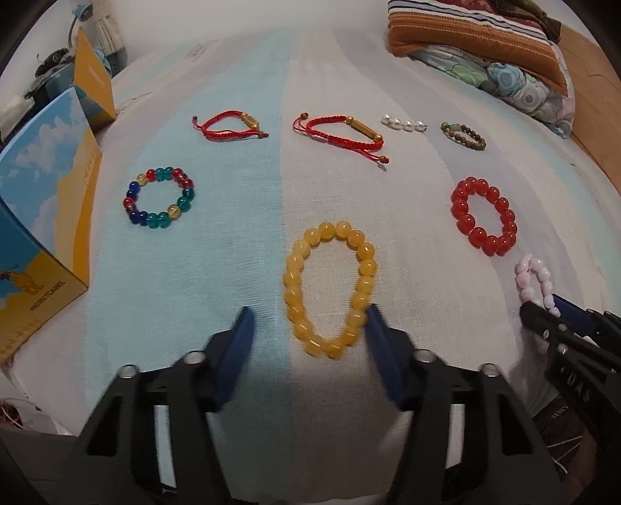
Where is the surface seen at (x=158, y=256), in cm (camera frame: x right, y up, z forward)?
(-9.9, -0.1, 13.4)

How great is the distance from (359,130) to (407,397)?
0.21 m

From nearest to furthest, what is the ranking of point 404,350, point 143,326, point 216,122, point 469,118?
point 404,350 → point 143,326 → point 216,122 → point 469,118

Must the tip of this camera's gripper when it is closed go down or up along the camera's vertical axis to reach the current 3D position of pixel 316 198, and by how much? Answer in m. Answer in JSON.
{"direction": "up", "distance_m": 0.073}

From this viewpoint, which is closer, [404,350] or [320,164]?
[404,350]

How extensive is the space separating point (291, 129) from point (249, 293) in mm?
157

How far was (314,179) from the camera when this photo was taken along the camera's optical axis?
166 mm

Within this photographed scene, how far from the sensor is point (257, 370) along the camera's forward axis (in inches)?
4.12

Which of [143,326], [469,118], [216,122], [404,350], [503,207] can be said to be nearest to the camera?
[404,350]

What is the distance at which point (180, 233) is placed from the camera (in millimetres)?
144

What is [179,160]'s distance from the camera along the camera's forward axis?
0.18 metres

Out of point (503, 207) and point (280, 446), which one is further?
point (503, 207)

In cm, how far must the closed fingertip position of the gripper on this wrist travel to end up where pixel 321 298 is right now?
1.5

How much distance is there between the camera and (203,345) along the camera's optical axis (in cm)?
10.9

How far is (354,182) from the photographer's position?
166 millimetres

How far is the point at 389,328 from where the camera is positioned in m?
0.10

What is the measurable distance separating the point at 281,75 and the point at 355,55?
34.1 centimetres

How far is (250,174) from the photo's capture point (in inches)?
6.67

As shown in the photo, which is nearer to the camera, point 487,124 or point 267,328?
point 267,328

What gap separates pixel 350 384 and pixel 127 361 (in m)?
0.13

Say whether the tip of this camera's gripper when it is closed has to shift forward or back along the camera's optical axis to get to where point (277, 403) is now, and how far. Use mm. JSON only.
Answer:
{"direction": "back", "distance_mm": 34}

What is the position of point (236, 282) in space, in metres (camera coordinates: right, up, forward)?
(-0.040, -0.015, 0.128)

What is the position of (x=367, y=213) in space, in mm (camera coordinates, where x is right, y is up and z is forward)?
(38, 27, 152)

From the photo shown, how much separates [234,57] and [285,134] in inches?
22.37

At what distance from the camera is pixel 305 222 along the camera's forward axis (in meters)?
0.15

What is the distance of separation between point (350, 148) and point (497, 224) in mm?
145

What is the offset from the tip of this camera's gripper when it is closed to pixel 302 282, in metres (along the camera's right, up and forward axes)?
(-0.003, 0.020, -0.003)
